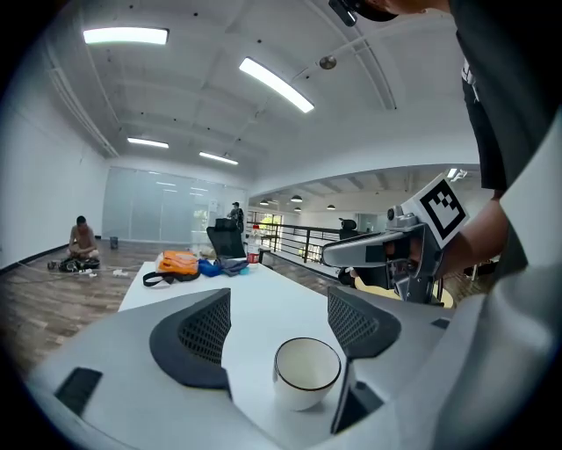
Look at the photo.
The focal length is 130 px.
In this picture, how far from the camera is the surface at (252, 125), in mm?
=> 3284 mm
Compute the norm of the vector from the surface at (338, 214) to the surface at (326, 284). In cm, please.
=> 459.6 cm
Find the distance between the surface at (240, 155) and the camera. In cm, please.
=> 478.1 cm
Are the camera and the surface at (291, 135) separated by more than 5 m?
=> no
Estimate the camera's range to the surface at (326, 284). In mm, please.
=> 2307 mm
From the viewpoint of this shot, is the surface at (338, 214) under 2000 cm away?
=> yes
